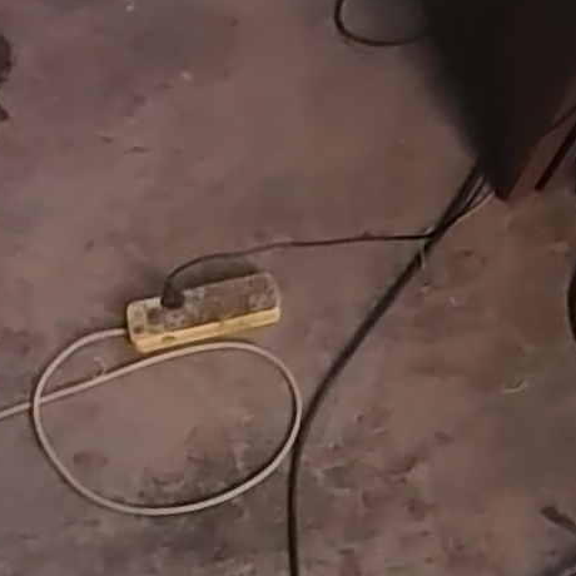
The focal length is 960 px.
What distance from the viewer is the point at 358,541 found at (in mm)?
1259

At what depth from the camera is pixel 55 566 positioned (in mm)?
1266

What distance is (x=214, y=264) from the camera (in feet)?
4.758

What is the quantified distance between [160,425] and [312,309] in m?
0.286

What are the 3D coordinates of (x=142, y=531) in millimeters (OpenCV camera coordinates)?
(-196, 328, 1280)

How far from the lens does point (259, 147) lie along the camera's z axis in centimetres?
170.8

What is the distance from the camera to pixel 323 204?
5.407 feet

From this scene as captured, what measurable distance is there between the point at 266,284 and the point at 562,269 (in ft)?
1.528

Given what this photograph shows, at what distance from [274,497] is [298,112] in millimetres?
763

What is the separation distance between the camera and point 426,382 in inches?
54.81

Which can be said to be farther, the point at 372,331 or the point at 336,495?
the point at 372,331

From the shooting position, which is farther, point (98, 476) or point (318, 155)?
point (318, 155)

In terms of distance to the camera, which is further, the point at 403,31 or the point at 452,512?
the point at 403,31

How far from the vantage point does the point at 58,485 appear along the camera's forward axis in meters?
1.332

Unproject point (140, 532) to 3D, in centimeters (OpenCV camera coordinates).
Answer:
(-19.8, 32.9, 127.9)

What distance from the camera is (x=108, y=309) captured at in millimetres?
1490

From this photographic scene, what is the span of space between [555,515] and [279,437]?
1.302 feet

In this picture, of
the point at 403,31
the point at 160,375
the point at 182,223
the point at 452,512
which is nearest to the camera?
the point at 452,512

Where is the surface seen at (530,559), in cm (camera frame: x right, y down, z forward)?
(32.3, 36.1, 123.6)

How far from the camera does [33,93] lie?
1775 mm

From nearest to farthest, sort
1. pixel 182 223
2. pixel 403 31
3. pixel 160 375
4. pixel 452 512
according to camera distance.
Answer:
pixel 452 512 < pixel 160 375 < pixel 182 223 < pixel 403 31

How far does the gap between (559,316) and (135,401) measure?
25.56 inches

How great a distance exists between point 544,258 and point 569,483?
1.227 ft
